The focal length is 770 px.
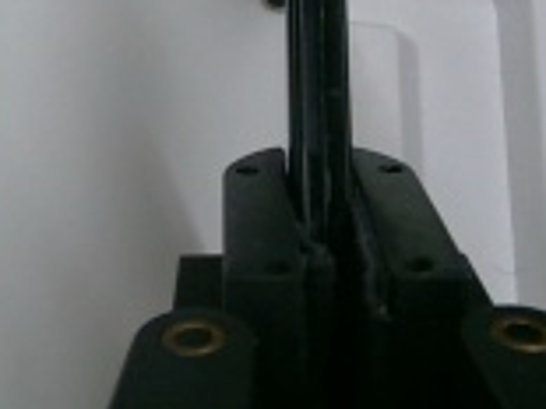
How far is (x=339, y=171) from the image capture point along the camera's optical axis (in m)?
0.094

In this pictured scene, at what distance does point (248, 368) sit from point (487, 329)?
0.023 meters

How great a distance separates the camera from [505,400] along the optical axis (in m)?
0.063

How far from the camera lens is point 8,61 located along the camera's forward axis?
0.543 feet

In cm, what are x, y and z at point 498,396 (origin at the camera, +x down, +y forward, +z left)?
(1.5, 6.4, -1.8)

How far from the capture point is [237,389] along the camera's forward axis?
0.064 meters

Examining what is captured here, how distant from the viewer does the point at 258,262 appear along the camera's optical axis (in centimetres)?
8.0

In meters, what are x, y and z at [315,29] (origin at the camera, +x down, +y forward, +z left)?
(-0.022, 0.096, -0.005)

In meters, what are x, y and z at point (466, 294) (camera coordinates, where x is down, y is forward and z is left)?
(0.009, 0.077, -0.019)

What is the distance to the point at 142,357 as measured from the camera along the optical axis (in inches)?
2.67

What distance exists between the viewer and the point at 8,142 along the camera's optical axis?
0.163 metres

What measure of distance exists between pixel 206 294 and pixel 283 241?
0.036 feet

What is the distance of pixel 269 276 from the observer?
77 mm

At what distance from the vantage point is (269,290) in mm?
77
